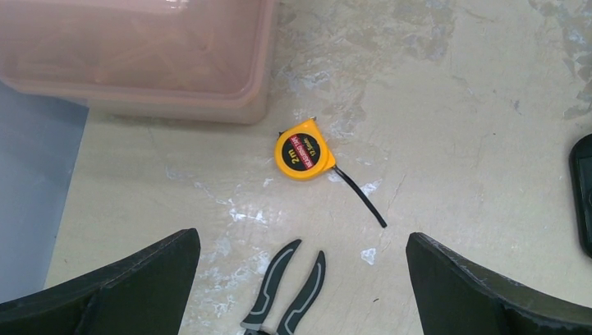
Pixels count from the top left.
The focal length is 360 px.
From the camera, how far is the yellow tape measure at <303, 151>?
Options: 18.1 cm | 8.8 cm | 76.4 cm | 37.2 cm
37.2 cm
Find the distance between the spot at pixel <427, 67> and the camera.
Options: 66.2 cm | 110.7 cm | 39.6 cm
39.6 cm
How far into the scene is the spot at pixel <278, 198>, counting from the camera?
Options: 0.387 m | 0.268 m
0.387 m
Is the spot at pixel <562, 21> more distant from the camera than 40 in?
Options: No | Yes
No
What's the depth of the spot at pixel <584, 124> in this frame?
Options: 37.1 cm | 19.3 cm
37.1 cm
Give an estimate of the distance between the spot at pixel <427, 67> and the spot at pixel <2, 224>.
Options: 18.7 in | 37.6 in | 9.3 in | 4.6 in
18.7 in
